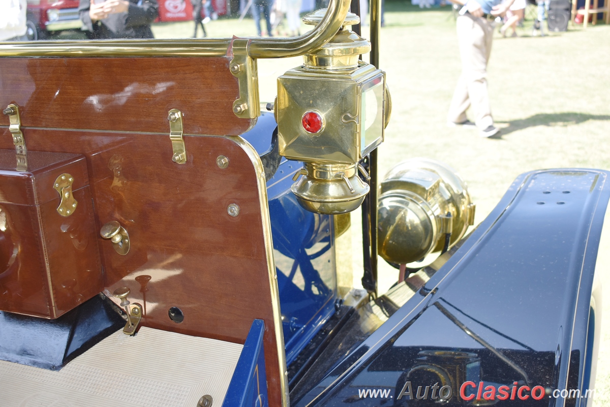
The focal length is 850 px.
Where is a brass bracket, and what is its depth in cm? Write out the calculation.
Position in the image: (245, 81)
Edge pixels: (240, 39), (249, 118)
Apparent span = √((249 - 240)² + (118 - 39)²) = 80 px
Actual span ≈ 10.9 cm
Depth = focal length · actual span / apparent span = 850 · 10.9 / 80 = 115.8 cm
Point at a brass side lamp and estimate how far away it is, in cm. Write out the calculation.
Position in the image: (332, 120)
Edge pixels: (324, 213), (348, 14)
Apparent span = √((348 - 324)² + (213 - 14)²) = 200 px
Actual span ≈ 27.8 cm
Depth = focal length · actual span / apparent span = 850 · 27.8 / 200 = 118.2 cm
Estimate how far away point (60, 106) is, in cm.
128.1
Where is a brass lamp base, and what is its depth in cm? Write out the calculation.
Position in the image: (330, 188)
Edge pixels: (292, 187), (368, 189)
Apparent span = √((368 - 292)² + (189 - 187)²) = 76 px
Actual span ≈ 11.2 cm
Depth = focal length · actual span / apparent span = 850 · 11.2 / 76 = 125.3 cm
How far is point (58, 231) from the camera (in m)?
1.26
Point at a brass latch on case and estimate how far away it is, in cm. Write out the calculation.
Position in the image: (177, 136)
Edge pixels: (174, 109), (180, 163)
Apparent span = √((180 - 174)² + (163 - 109)²) = 54 px
Actual span ≈ 7.8 cm
Depth = focal length · actual span / apparent span = 850 · 7.8 / 54 = 122.8 cm
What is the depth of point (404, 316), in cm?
134.6
